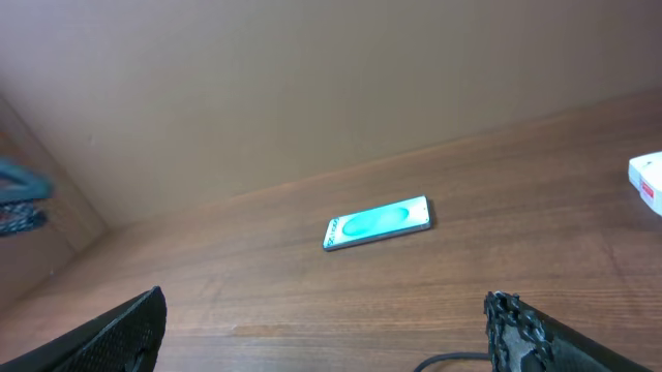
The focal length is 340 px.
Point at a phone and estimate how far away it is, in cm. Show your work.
Pixel: (398, 218)
Edges: (326, 234), (428, 211)
Size in the image = √((428 − 326)² + (234 − 211)²) = 105 px
Physical size ≈ 14.2 cm
Depth = focal length × physical size / size in the image = 340 × 14.2 / 105 = 46.0 cm
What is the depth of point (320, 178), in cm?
67.8
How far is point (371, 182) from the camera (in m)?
0.574
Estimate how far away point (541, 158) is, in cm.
43.7
